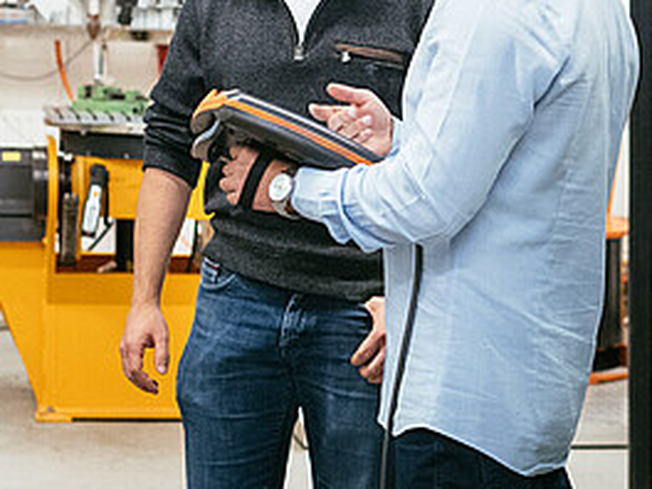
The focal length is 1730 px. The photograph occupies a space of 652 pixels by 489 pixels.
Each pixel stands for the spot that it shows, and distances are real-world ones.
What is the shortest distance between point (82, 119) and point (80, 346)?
29.5 inches

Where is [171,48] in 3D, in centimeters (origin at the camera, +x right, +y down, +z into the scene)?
(-23, -30, 258)

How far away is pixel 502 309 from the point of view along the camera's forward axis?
1989 millimetres

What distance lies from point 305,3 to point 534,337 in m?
0.71

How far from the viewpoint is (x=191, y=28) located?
255 cm

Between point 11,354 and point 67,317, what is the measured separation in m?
1.43

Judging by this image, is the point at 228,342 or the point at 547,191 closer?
the point at 547,191

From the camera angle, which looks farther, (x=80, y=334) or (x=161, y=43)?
(x=161, y=43)

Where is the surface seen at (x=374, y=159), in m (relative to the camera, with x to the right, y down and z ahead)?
(0.06, -0.10, 2.11)

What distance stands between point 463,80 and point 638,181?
2367 mm

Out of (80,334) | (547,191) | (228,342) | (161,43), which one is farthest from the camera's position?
(161,43)

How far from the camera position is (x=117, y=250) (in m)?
5.50

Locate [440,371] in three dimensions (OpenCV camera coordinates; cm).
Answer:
(13, 15, 201)

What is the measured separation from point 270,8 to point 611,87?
2.05ft

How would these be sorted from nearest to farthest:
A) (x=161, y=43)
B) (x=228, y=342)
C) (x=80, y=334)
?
(x=228, y=342) < (x=80, y=334) < (x=161, y=43)

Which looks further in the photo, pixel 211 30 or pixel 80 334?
pixel 80 334

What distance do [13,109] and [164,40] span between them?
119 cm

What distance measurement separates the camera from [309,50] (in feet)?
8.07

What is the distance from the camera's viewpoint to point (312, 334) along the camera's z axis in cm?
241

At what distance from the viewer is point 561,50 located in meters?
1.95

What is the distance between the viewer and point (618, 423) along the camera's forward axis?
582 cm

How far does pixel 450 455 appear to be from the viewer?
200 centimetres

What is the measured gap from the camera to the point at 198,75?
2546 mm
